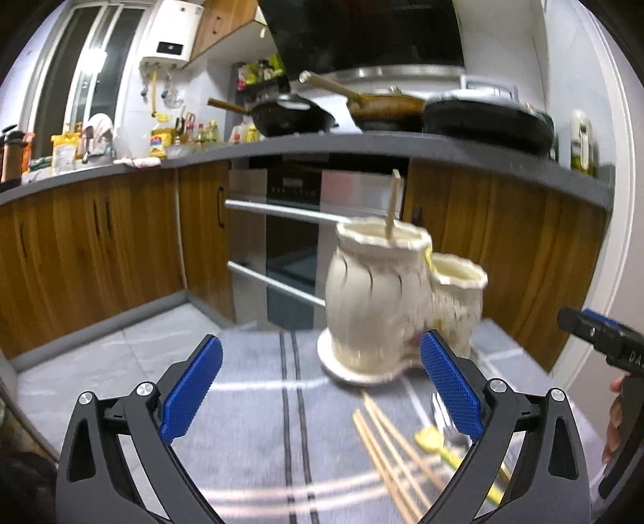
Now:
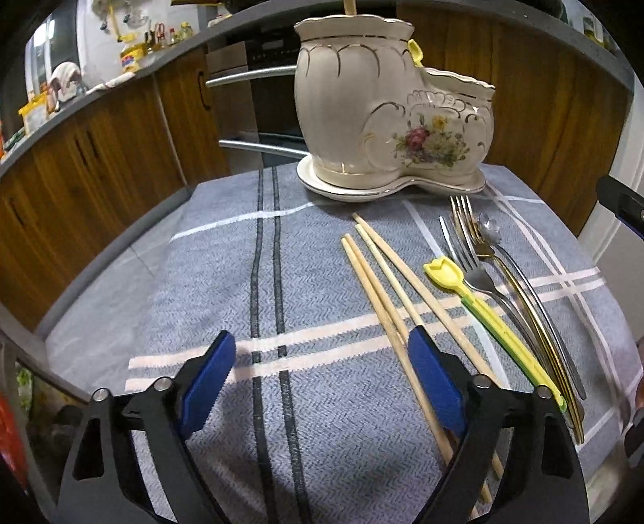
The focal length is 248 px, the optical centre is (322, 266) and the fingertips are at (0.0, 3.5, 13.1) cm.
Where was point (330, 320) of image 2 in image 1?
[345, 476]
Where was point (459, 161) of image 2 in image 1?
[451, 348]
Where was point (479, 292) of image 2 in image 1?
[455, 450]
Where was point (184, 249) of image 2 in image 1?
[218, 403]
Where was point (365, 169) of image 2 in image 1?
[376, 360]
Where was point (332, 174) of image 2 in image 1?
[348, 359]
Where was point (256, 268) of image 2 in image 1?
[288, 437]
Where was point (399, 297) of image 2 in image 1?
[394, 459]
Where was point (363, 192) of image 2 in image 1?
[372, 377]
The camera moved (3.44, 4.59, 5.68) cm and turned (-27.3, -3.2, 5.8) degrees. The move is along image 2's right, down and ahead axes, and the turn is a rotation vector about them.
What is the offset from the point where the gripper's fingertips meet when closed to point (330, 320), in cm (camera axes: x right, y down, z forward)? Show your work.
In image 1: (345, 476)
Lens distortion: too large to triangulate
Estimated depth ~ 13.4 cm
Right of the camera = (x - centre x) * depth / focal length = (330 - 322) * 13.4 / 248 = 0.4 cm
Down from the camera = (y - centre y) * depth / focal length = (320 - 266) * 13.4 / 248 = 2.9 cm
Offset = (right, down, depth) - fingertips = (0.4, 2.9, 13.4) - (0.0, 3.5, 13.1) = (0.4, -0.6, 0.3) cm
Between the fingers? yes
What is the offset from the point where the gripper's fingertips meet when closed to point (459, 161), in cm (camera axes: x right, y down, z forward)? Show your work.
In image 1: (451, 348)
Lens distortion: too large to triangulate
Estimated depth ~ 16.6 cm
Right of the camera ~ 11.2 cm
Down from the camera ~ -8.5 cm
Offset = (right, down, depth) - fingertips = (11.2, -8.5, 16.6) - (0.0, 3.5, 13.1) = (11.2, -12.0, 3.5) cm
Between the fingers? no
